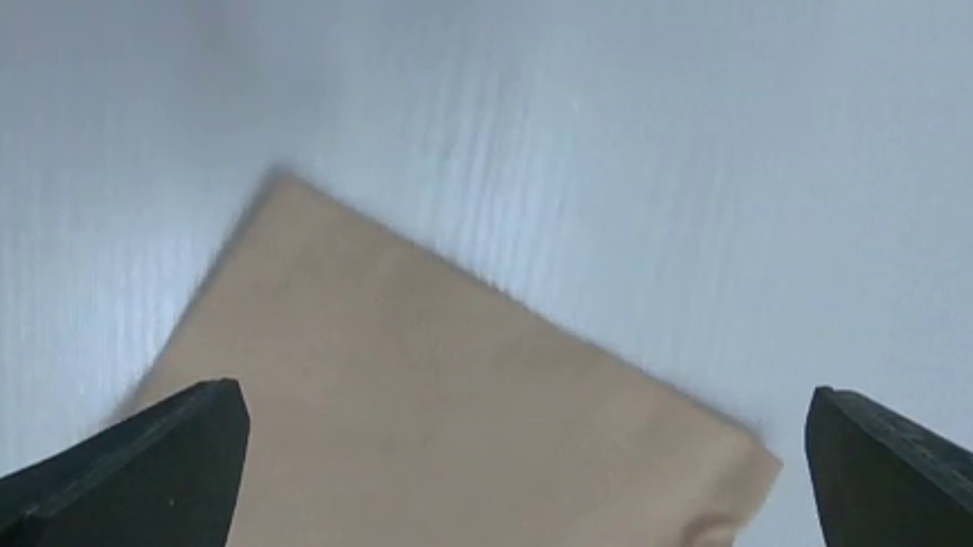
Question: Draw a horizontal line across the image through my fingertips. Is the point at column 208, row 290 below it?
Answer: no

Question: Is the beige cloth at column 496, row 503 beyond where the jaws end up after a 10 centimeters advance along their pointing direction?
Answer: no

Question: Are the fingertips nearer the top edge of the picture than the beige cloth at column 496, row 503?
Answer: yes

